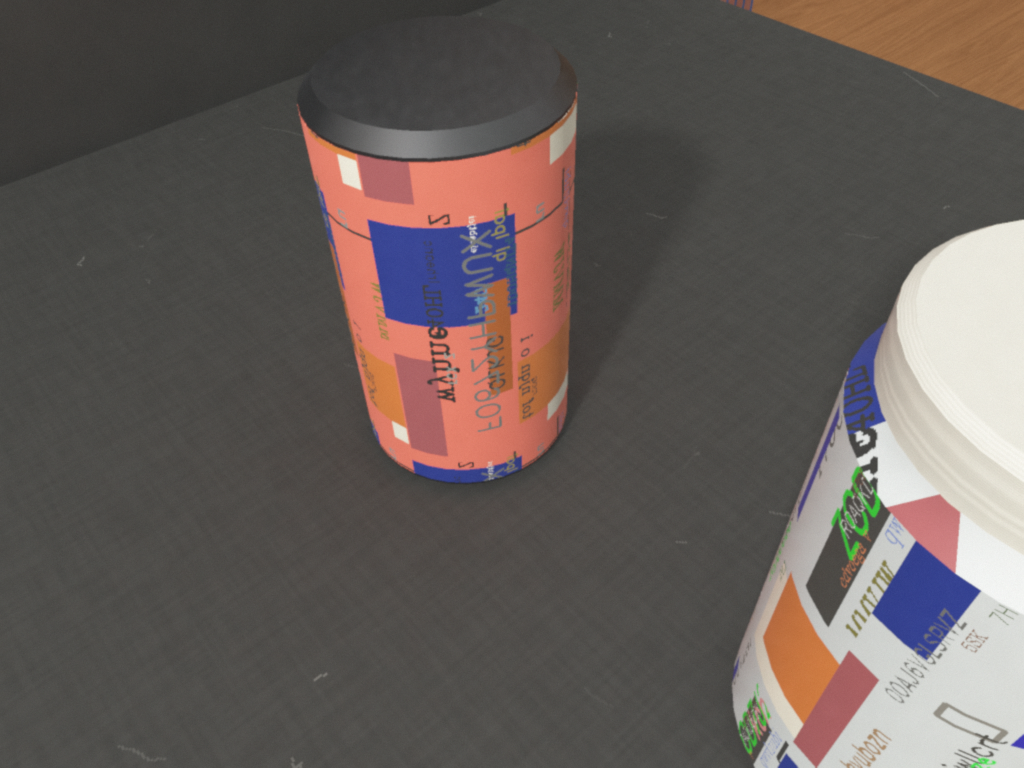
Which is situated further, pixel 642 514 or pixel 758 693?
pixel 642 514

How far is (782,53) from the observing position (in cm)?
45.8

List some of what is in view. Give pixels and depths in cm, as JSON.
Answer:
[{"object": "can", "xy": [451, 234], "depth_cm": 18.4}]

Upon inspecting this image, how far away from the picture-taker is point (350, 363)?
296mm

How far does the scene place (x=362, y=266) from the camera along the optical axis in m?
0.199

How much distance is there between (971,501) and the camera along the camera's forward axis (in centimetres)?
10.5

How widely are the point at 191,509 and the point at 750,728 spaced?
0.173 m

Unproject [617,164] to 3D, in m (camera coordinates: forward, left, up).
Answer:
(0.383, -0.050, 0.103)

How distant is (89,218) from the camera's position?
0.364 m

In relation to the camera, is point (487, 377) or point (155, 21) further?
point (155, 21)

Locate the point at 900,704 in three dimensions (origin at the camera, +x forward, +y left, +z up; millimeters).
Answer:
(133, -64, -53)

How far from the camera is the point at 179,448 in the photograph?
0.889ft

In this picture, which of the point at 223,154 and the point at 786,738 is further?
the point at 223,154

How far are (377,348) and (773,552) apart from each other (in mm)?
129

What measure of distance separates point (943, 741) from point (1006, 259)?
0.078 metres

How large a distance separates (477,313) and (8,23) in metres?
0.300

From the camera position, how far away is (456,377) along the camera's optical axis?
0.714 ft

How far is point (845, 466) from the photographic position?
127mm
